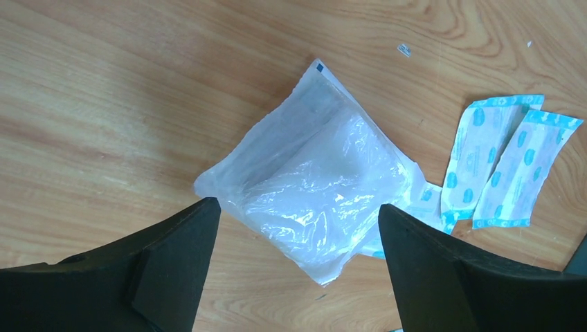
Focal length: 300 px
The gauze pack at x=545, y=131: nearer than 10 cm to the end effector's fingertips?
No.
